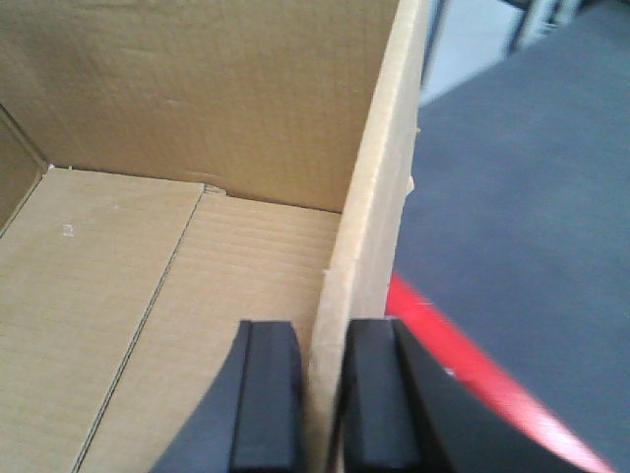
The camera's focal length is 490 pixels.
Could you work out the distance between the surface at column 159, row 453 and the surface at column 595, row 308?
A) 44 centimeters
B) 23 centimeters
A
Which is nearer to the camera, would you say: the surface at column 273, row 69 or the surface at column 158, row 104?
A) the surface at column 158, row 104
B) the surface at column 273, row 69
B
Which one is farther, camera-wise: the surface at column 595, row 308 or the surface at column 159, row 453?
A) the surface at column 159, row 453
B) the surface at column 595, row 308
B
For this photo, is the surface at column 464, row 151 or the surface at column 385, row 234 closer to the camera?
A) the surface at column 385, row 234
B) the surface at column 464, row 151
A
